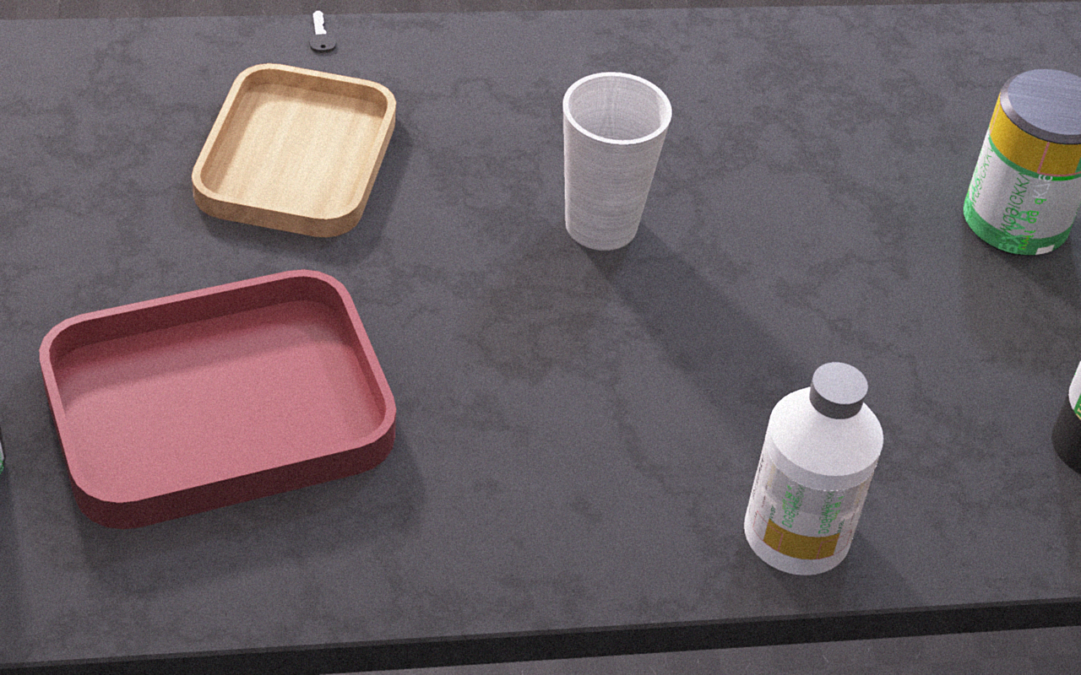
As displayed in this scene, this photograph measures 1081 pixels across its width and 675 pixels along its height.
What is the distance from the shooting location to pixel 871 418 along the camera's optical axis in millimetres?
1069

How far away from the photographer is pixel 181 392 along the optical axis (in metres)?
1.179

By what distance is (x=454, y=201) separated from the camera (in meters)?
1.316

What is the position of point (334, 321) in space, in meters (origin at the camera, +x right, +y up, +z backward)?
(-0.131, 0.010, -1.228)

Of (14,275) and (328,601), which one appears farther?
(14,275)

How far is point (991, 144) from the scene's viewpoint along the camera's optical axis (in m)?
1.284

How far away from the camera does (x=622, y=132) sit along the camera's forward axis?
4.214 ft

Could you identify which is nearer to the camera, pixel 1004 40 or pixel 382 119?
pixel 382 119

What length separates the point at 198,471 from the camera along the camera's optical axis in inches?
44.83

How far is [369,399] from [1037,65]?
0.609 meters

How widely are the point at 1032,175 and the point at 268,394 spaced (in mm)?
516

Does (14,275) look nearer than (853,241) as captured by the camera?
Yes

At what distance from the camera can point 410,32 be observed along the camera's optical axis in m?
1.436

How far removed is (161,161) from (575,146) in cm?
29.5

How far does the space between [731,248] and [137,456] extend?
1.387 ft

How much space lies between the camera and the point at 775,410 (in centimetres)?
108.3

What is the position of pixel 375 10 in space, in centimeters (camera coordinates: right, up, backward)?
(-25.0, 49.6, -292.9)
